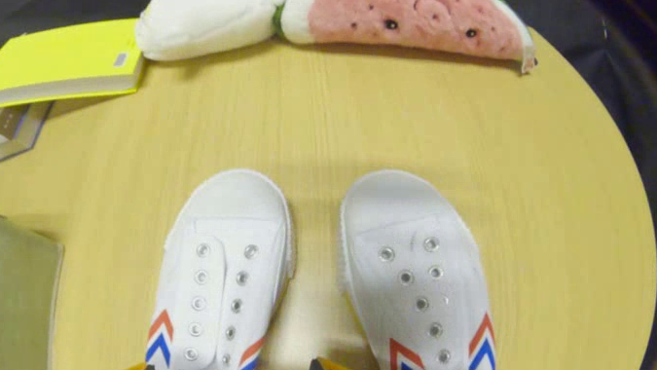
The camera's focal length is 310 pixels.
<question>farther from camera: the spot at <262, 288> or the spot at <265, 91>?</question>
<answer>It's the spot at <265, 91>.</answer>
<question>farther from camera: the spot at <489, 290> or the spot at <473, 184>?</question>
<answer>It's the spot at <473, 184>.</answer>
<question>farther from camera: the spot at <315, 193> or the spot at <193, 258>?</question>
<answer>It's the spot at <315, 193>.</answer>
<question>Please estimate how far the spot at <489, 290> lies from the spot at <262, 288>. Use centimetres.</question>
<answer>About 17.1 centimetres apart.</answer>
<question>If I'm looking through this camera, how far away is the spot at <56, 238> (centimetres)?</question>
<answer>22.6 centimetres, roughly.</answer>
